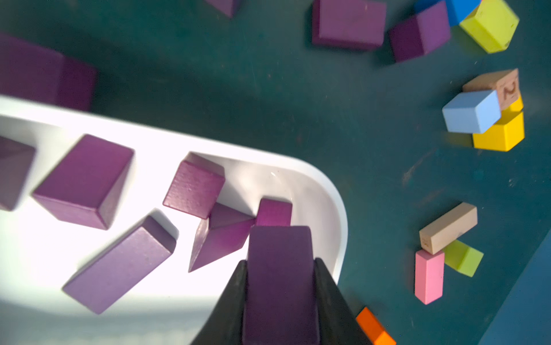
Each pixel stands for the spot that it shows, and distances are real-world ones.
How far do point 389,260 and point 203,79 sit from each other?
0.864 ft

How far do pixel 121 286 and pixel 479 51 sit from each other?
39.0cm

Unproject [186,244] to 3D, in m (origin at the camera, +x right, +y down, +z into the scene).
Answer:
(-0.071, 0.059, 0.154)

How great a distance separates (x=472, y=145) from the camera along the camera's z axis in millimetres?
236

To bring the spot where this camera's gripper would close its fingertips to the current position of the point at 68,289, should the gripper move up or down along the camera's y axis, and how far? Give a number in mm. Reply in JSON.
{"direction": "down", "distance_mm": 23}

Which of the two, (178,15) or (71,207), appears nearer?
(71,207)

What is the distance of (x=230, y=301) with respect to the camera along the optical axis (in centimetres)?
7.2

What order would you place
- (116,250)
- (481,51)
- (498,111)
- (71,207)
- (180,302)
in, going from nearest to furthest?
(71,207) → (116,250) → (180,302) → (498,111) → (481,51)

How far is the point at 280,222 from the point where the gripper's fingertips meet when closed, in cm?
6.7

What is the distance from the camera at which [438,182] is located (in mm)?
229

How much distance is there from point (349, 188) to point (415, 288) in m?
0.17

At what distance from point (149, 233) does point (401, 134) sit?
23.7 cm

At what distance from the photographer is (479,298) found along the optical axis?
30.4 cm

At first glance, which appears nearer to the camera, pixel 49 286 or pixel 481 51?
pixel 49 286

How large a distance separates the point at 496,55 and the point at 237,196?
325 millimetres

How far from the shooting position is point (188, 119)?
0.14 meters

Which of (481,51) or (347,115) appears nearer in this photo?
(347,115)

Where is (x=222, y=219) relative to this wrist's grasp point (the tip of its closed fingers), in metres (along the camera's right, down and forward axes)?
(-0.038, -0.014, 0.042)

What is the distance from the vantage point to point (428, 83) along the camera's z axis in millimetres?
200

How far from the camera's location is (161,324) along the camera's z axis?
0.472ft

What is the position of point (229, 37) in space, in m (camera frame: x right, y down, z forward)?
(-0.033, -0.085, 0.139)

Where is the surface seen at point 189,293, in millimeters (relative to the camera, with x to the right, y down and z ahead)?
(-71, 100, 160)

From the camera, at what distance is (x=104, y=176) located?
0.346 feet

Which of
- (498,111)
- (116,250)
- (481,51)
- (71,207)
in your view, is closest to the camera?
(71,207)

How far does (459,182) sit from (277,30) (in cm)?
27.3

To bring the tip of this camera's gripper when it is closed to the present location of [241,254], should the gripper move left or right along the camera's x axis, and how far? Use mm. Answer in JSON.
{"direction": "left", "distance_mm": 30}

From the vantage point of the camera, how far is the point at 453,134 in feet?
0.73
